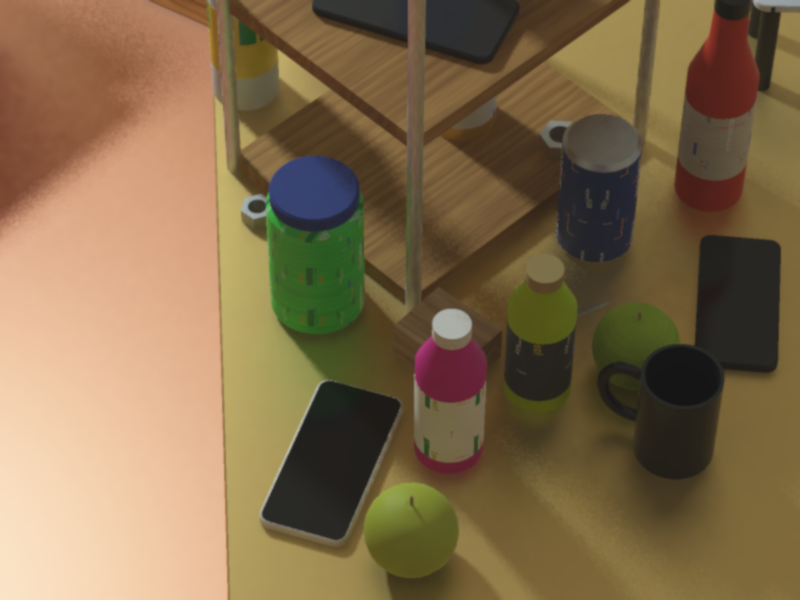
The distance between the lens and the jar at (315, 244) is 2.2 m.
The segment joining the jar at (315, 244) and the phone at (331, 463) has a length of 0.2 m.
The estimated depth of the mug at (671, 408) from the camera is 2.1 m.
Of pixel (211, 191) and pixel (249, 153), the one in front from the camera's view is pixel (249, 153).
Seen from the camera, the phone at (331, 463) lies at a depth of 2.2 m.
The bottle at (540, 337) lies at roughly 2.2 m from the camera.
